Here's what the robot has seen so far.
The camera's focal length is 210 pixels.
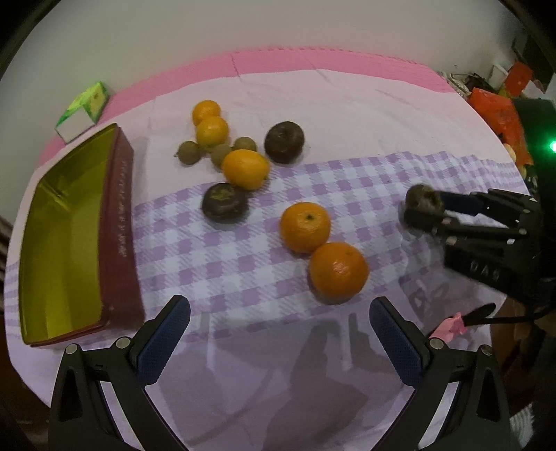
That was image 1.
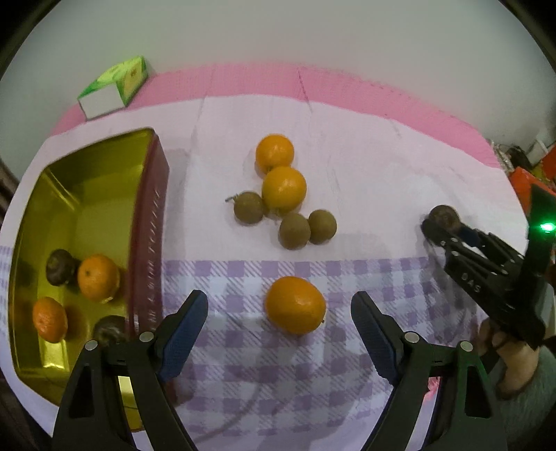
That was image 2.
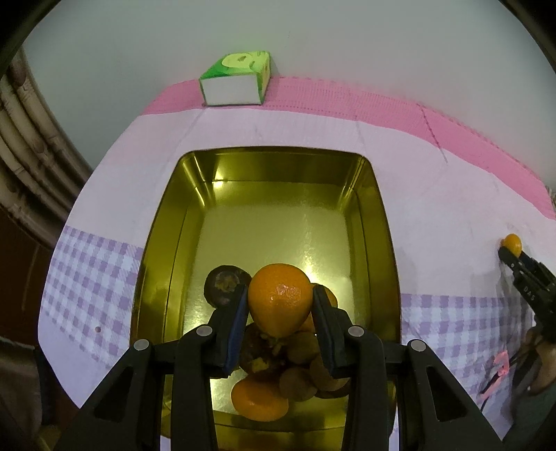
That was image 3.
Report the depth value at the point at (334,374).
It's roughly 0.064 m from the lens.
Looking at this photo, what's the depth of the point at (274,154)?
Roughly 0.181 m.
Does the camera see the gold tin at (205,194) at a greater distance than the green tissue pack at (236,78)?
no
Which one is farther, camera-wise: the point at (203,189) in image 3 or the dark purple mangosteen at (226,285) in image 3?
That would be the point at (203,189) in image 3.
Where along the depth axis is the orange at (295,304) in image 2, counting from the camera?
Close to 0.121 m.
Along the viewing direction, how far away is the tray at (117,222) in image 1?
Around 0.146 m.
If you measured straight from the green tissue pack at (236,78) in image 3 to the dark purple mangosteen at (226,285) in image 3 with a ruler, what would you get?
Best guess: 0.288 m.
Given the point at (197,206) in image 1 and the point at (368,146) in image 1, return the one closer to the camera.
Pretty sure it's the point at (197,206) in image 1.
